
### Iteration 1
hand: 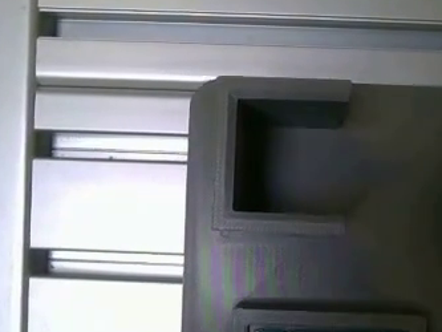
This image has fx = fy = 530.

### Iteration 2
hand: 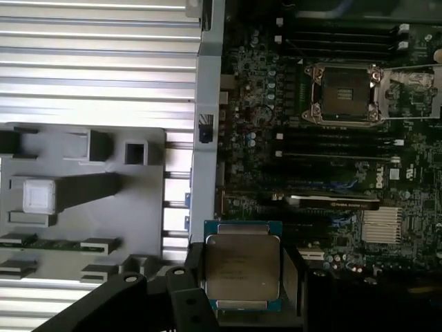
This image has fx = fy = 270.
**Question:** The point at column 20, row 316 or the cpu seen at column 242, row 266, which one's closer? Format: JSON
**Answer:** {"result": "cpu seen at column 242, row 266"}

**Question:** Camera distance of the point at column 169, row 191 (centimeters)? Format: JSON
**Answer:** {"result_cm": 36.5}

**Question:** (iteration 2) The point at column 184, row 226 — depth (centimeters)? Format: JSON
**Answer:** {"result_cm": 36.5}

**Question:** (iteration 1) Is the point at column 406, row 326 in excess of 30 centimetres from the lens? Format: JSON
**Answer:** {"result": false}

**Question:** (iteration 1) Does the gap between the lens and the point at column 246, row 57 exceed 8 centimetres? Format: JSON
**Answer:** {"result": true}

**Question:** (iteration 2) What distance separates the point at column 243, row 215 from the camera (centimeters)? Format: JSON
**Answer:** {"result_cm": 34.1}

